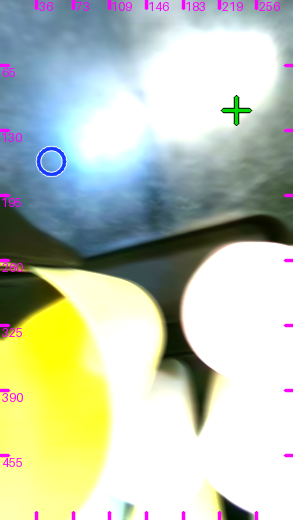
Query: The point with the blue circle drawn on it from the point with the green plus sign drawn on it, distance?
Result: ~15.7 cm
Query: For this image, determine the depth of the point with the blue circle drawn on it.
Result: Looks like 23.5 cm.
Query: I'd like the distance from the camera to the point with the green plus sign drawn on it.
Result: Roughly 19.9 cm from the viewpoint.
